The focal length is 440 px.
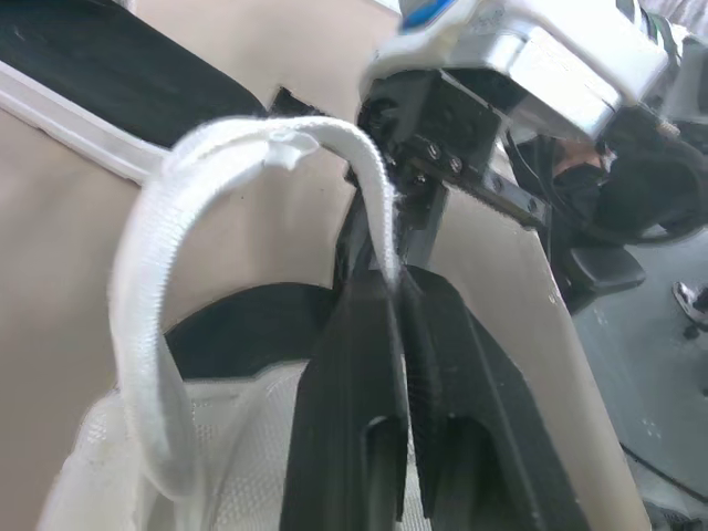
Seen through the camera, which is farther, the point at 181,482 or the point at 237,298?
the point at 237,298

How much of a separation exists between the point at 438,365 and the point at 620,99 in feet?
0.31

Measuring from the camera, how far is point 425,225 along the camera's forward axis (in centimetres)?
16.5

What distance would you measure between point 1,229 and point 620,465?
29.9cm

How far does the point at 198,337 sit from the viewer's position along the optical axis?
0.14 m

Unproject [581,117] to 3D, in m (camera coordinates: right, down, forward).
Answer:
(0.058, -0.036, 0.111)

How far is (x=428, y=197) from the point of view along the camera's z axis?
0.541ft

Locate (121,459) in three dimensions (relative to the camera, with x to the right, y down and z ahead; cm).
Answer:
(-4.6, 3.9, 8.5)

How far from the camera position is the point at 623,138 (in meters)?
0.13

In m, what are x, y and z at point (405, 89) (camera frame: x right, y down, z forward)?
(0.018, -0.062, 0.159)

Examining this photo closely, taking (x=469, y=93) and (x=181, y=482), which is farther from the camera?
(x=469, y=93)

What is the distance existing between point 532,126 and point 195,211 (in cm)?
11.5

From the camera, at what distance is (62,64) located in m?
0.18

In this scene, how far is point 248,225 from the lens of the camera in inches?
8.24

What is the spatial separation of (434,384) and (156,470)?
57mm

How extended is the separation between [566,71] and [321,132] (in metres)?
0.07

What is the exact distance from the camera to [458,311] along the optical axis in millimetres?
72

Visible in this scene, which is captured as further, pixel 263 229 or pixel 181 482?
pixel 263 229

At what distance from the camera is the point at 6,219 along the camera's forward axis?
0.16 metres

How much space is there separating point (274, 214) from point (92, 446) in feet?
0.49

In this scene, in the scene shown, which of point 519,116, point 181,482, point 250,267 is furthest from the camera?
point 250,267

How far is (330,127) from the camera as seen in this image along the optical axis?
0.08 m

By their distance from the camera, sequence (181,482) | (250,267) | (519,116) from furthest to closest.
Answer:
(250,267) → (519,116) → (181,482)
